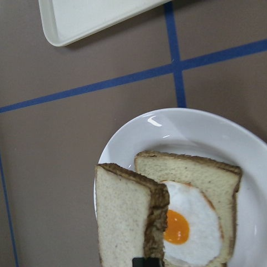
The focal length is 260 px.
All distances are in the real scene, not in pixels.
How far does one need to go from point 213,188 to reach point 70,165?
0.715 feet

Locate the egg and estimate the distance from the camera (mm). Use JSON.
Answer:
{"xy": [190, 225], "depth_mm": 241}

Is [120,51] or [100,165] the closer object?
[100,165]

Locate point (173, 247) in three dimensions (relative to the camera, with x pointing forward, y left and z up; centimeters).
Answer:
(25.4, -3.9, -11.2)

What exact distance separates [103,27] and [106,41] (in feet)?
0.055

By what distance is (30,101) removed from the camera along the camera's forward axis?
412 millimetres

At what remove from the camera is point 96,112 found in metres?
0.333

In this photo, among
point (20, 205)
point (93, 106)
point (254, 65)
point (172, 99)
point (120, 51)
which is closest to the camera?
point (254, 65)

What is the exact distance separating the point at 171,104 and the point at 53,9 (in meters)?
0.223

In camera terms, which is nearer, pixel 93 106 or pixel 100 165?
pixel 100 165

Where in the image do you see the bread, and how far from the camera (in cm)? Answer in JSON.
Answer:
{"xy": [124, 222], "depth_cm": 15.5}

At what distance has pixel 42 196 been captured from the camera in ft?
1.384

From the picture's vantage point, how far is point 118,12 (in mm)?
292

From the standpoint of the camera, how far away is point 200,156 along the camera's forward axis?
24.1 centimetres

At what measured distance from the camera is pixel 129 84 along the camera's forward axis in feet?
0.979

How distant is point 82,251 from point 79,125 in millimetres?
187

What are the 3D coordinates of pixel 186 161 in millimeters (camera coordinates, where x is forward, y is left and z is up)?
(240, -49, -26)

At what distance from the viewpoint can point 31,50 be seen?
1.301 ft

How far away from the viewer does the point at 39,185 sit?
0.424m
